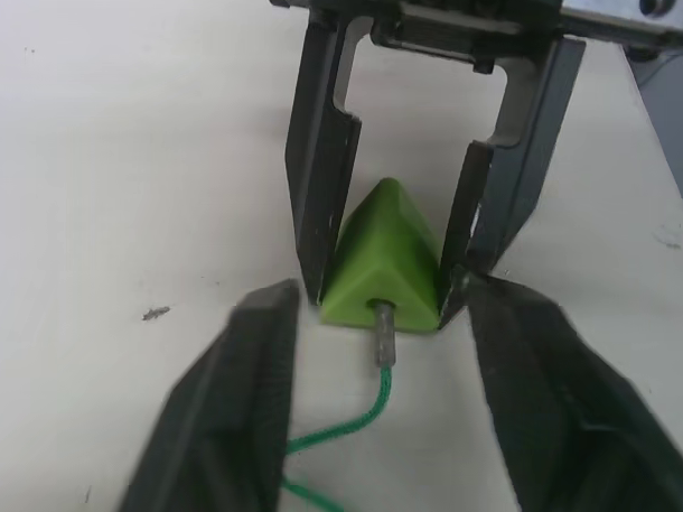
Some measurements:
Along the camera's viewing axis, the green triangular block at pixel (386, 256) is 0.099 metres out.
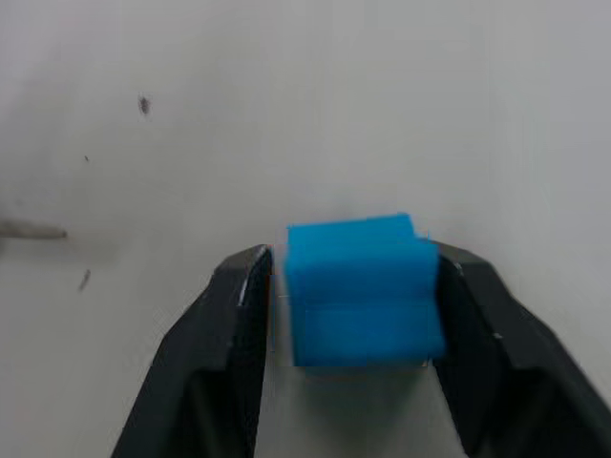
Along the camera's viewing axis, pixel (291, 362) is 0.090 metres out.
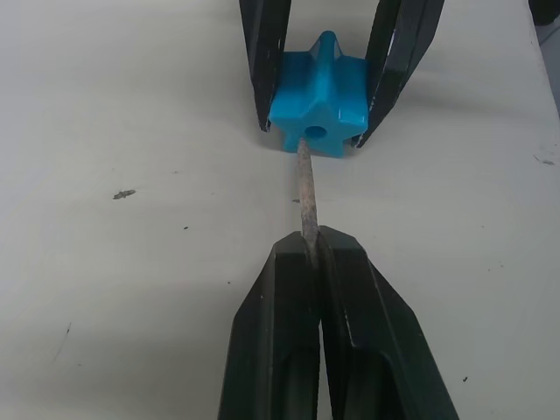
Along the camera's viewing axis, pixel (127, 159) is 0.122 metres out.
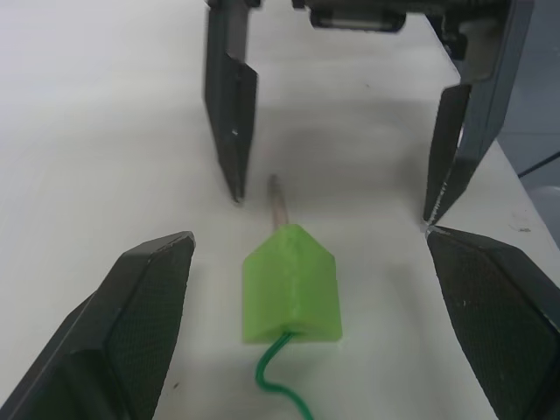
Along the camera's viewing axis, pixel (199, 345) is 0.104 metres out.
